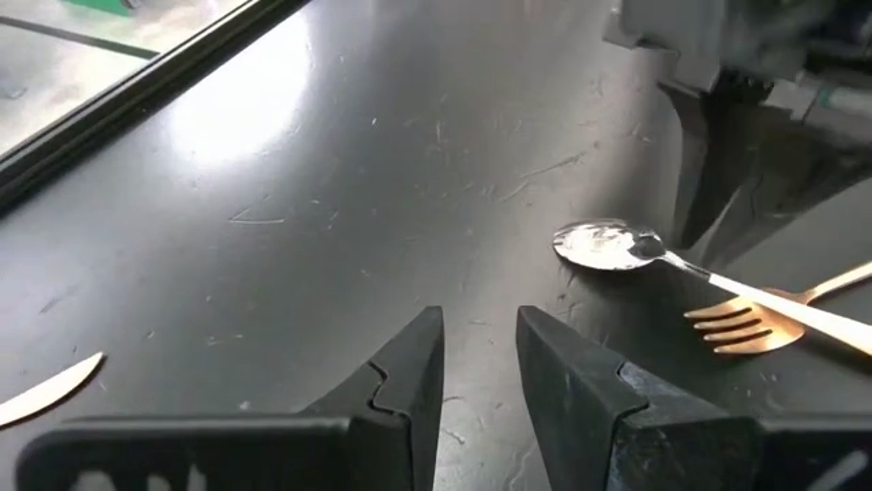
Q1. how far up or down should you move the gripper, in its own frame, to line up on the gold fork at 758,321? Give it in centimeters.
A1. down: 4.2 centimeters

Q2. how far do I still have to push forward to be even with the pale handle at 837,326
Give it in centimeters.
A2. 7.0 centimeters

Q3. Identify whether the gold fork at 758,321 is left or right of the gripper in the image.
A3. right

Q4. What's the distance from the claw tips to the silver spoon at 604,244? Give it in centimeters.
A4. 14.6 centimeters

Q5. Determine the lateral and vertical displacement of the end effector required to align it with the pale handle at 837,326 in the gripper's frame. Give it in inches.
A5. right: 6.3 inches / down: 1.6 inches

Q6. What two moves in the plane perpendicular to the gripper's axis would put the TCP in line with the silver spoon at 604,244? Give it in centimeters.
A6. right: 7.6 centimeters / down: 2.1 centimeters

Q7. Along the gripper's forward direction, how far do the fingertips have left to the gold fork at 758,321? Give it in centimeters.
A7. 7.8 centimeters

